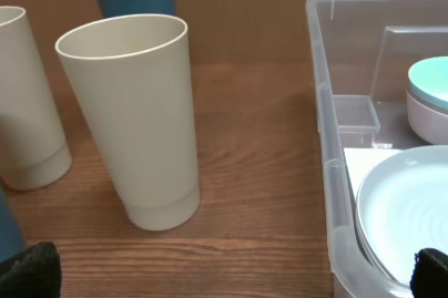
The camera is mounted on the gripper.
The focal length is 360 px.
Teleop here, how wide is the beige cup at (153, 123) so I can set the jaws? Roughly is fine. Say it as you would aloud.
seventy-seven millimetres
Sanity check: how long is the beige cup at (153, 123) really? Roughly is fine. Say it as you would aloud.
one hundred seventy-six millimetres
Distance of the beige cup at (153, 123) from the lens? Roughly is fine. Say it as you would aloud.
two hundred forty-seven millimetres
